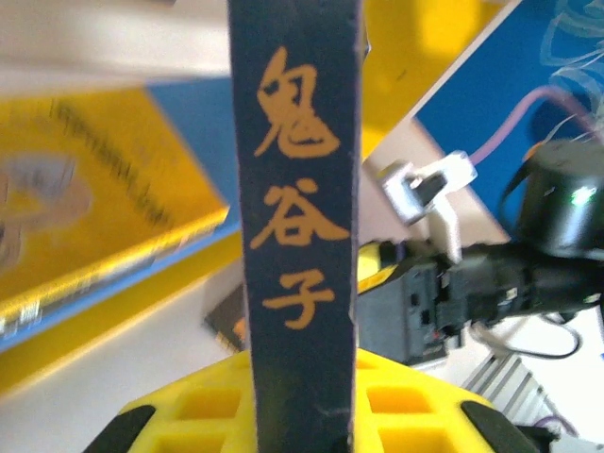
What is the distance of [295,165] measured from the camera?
4.6 cm

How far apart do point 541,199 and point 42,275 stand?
1.036 feet

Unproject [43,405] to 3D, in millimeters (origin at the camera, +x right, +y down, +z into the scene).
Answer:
(-232, 161, 330)

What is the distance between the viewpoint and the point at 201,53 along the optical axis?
2.240 ft

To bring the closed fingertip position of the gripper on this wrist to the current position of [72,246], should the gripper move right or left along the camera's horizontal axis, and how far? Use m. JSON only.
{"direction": "left", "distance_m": 0.150}

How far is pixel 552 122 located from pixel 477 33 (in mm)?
303

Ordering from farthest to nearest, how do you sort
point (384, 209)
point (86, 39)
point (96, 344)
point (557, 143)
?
1. point (384, 209)
2. point (86, 39)
3. point (96, 344)
4. point (557, 143)

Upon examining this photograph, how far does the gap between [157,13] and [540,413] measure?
93.2 cm

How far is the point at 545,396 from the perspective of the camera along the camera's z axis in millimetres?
686

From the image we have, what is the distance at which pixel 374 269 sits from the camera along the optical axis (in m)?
0.31

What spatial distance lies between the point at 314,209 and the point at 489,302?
0.26m

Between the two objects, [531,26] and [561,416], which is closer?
[531,26]

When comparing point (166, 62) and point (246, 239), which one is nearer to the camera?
point (246, 239)

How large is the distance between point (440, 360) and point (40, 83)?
0.60 metres

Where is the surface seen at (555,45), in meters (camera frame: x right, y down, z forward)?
(0.398, -0.284, 0.578)

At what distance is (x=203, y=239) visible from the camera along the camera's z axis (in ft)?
1.09

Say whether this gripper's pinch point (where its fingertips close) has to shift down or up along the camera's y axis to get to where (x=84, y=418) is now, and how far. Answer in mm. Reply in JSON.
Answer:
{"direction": "down", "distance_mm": 143}

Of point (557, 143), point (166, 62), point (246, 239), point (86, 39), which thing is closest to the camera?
point (246, 239)

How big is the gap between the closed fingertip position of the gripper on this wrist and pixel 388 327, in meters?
0.16

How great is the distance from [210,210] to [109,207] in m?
0.08

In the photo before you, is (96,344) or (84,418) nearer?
(84,418)

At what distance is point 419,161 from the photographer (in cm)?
78.0

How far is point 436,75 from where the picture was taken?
43.8cm

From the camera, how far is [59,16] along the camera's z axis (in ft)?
1.65

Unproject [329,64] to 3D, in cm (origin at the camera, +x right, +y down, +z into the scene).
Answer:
(0.3, -1.9, 4.3)

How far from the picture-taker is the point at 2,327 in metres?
0.21

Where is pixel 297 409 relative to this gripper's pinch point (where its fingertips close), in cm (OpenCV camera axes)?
(-0.2, -0.9, -4.2)
